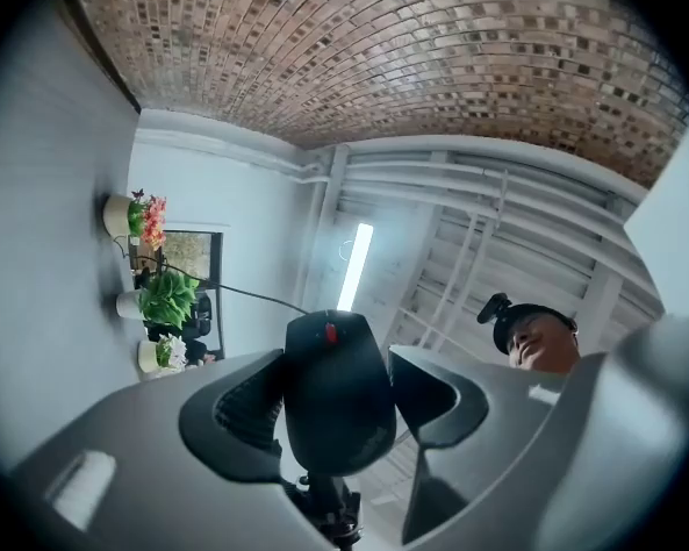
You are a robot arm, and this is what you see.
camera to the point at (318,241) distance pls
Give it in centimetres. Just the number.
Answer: 232.6
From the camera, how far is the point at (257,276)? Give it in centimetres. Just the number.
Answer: 245.9
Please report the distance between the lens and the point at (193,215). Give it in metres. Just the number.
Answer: 1.551
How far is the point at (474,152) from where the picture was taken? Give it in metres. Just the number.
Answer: 1.058
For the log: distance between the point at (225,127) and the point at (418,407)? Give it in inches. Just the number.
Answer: 99.5
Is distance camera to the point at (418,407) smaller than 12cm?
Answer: Yes.
